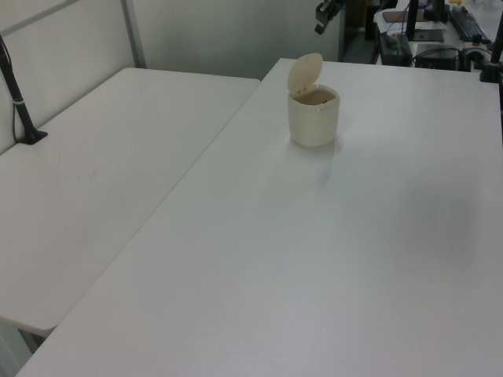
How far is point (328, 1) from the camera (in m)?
1.108
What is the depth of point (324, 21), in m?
1.151
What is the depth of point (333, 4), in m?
1.115
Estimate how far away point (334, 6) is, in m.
1.130
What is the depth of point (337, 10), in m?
1.158
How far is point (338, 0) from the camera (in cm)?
112.3
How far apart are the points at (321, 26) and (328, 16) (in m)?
0.034
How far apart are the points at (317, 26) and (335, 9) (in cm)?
6.9
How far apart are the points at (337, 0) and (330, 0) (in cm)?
2.3
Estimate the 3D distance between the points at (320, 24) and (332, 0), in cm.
9.1
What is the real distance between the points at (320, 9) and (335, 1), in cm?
4.0
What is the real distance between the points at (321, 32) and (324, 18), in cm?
7.4
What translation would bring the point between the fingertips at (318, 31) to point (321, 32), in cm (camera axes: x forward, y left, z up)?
-1.0, -0.5, -0.7
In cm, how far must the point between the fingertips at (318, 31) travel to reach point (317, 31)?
1.6
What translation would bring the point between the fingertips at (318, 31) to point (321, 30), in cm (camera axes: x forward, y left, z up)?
-1.5, -0.6, -0.3
